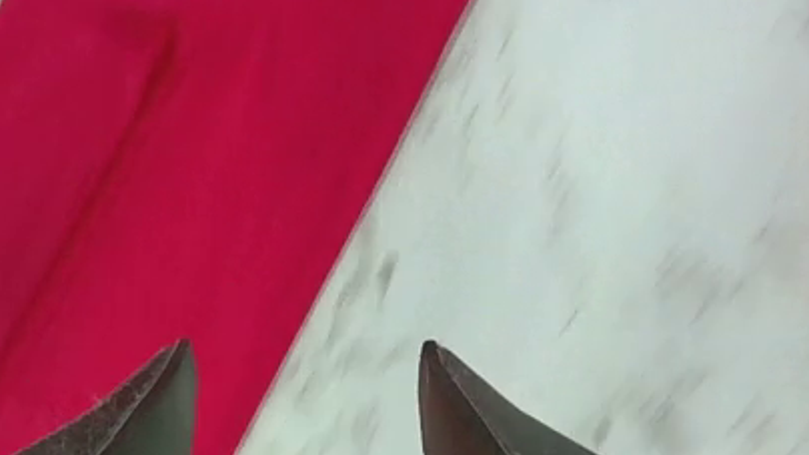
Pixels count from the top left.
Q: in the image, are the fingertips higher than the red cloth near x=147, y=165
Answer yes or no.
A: No.
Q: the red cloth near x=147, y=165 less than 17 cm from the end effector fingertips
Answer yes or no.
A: No.
